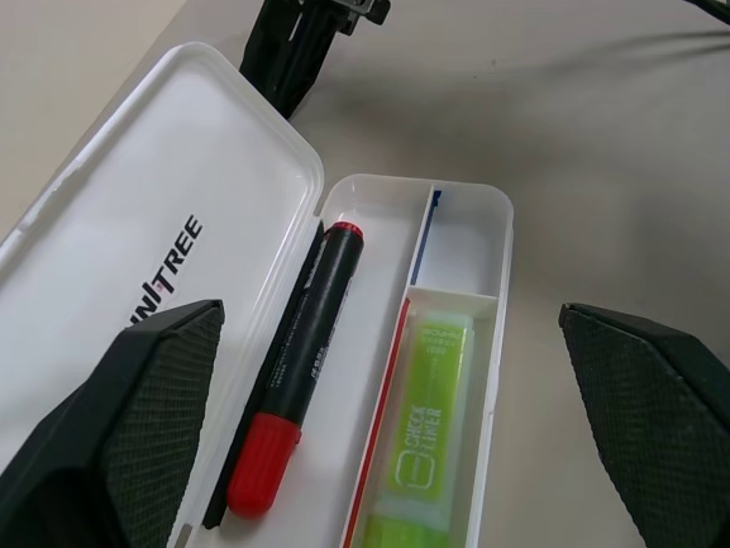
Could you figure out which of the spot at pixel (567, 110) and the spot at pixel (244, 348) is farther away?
The spot at pixel (567, 110).

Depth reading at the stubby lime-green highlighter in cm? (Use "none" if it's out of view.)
16 centimeters.

